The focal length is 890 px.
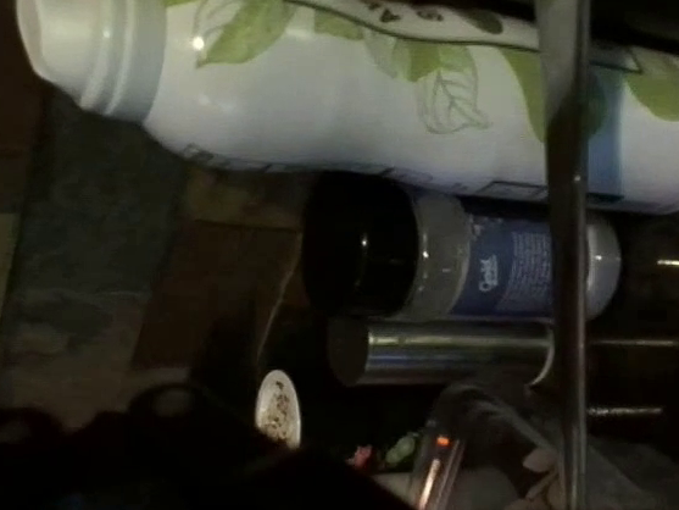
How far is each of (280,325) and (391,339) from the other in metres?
0.049

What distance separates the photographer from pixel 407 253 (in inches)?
10.74

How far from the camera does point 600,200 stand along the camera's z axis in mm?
273

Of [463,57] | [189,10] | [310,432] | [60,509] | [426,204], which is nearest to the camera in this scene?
[60,509]

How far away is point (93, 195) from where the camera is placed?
270mm

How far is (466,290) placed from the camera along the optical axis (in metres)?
0.285

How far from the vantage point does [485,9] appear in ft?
0.803

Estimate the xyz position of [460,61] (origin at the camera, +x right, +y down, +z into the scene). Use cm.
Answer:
(3.1, -4.9, 22.7)

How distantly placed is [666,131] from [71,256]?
0.185 meters

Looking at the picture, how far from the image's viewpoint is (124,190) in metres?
0.273

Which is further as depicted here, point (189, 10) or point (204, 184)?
point (204, 184)

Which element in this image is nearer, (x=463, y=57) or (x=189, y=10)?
(x=189, y=10)

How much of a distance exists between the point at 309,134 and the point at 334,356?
127 millimetres

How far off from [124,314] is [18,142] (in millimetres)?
81

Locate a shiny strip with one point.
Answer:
(568, 148)

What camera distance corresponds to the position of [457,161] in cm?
23.7

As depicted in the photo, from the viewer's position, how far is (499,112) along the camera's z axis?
0.760 feet

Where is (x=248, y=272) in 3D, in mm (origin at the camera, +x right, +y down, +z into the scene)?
(-32, 6, 315)
